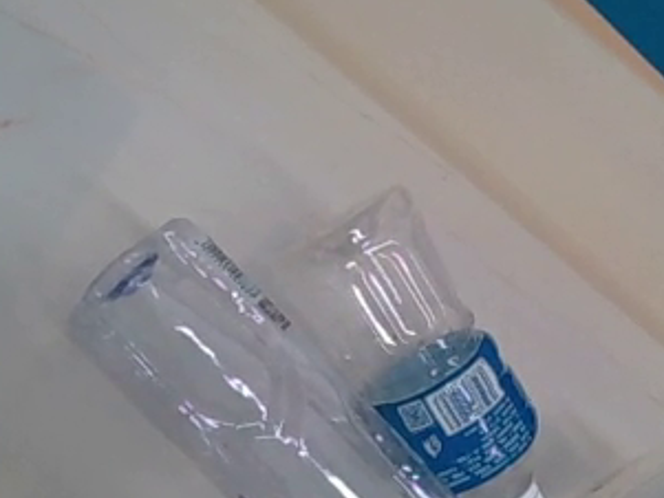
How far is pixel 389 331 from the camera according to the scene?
33.5cm

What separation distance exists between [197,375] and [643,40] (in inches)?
14.02

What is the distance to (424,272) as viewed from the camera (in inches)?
13.27

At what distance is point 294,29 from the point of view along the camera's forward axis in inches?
21.47

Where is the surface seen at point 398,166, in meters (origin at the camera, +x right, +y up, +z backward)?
(0.040, 0.048, -0.524)

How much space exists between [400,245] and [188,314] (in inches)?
3.55

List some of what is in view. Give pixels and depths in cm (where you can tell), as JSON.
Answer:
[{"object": "blue-labelled bottle", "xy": [455, 402], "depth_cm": 33.2}, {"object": "clear label-less bottle", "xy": [270, 439]}]

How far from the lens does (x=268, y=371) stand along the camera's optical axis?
0.285 meters

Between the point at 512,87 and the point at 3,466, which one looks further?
the point at 512,87

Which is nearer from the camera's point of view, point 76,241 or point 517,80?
point 76,241

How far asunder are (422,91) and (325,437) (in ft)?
1.051

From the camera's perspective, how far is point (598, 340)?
552mm

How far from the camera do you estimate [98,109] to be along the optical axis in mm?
389

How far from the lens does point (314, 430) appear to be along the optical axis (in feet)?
0.927

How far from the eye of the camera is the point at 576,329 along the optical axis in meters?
0.541

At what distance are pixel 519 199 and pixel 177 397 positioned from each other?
1.149ft

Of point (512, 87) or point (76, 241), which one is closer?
point (76, 241)

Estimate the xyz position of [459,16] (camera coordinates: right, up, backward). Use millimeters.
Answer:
(76, 136, -525)
